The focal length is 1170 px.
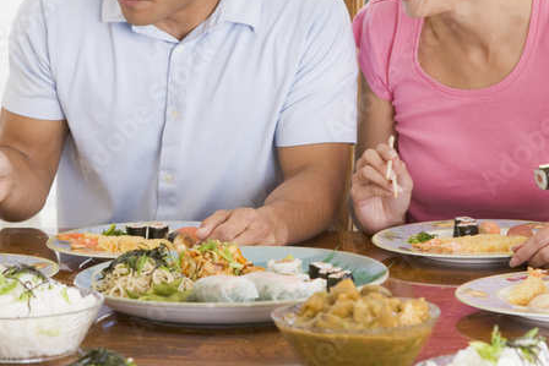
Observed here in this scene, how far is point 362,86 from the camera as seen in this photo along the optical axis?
227 centimetres

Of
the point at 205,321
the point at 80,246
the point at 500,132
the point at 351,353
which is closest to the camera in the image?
the point at 351,353

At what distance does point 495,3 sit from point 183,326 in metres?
0.99

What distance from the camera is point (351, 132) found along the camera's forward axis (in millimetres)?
2116

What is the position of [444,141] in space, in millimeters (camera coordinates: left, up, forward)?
(-298, 74, 2064)

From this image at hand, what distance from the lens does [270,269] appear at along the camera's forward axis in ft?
4.68

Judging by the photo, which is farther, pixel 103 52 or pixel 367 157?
pixel 103 52

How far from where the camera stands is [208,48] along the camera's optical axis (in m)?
2.13

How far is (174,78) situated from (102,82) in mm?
133

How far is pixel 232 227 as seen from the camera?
1.66m

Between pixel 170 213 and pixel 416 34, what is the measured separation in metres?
0.55

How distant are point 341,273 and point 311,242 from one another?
492mm

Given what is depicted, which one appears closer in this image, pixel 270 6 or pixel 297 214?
pixel 297 214

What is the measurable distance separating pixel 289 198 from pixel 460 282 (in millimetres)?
443

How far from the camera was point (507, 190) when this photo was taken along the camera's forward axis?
2.04 m

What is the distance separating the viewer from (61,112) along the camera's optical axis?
2.16 metres

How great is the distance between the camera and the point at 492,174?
205 centimetres

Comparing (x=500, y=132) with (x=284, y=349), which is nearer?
(x=284, y=349)

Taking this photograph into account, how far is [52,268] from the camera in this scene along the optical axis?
57.5 inches

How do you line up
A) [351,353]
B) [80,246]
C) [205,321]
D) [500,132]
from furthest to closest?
[500,132]
[80,246]
[205,321]
[351,353]

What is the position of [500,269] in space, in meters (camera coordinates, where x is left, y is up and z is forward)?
(-0.30, -0.11, 1.57)

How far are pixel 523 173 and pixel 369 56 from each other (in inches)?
14.0

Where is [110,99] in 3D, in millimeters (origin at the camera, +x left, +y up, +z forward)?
(297, 151, 2124)
